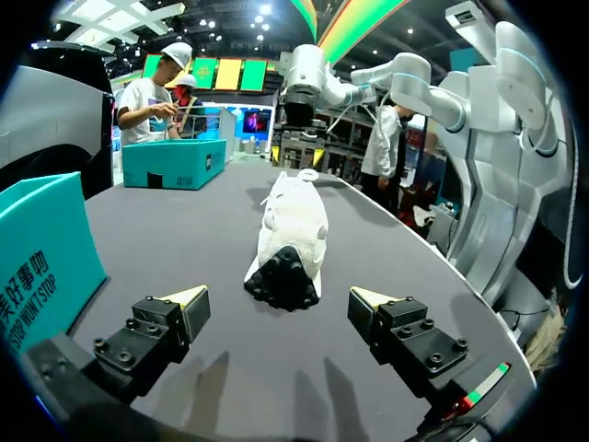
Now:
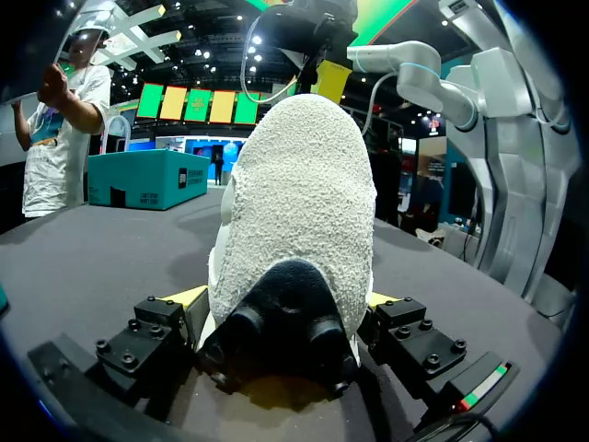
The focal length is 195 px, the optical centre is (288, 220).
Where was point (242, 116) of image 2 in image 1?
[249, 83]
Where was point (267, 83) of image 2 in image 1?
[275, 50]
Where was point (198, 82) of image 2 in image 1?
[203, 50]
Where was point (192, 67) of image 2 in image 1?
[197, 36]
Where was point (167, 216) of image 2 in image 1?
[200, 195]
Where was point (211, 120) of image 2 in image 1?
[216, 87]
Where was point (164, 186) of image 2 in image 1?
[197, 171]
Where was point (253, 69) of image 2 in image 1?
[260, 37]
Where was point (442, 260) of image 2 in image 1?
[404, 237]
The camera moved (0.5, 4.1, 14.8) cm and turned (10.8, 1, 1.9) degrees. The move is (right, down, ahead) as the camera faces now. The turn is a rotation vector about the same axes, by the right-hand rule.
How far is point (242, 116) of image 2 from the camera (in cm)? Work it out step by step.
Same point in image 1: (249, 83)
Lens distortion: too large to triangulate
Estimated depth ≈ 502.9 cm
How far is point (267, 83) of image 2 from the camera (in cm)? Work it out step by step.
Same point in image 1: (275, 50)
Lens distortion: too large to triangulate
Estimated depth ≈ 479.4 cm
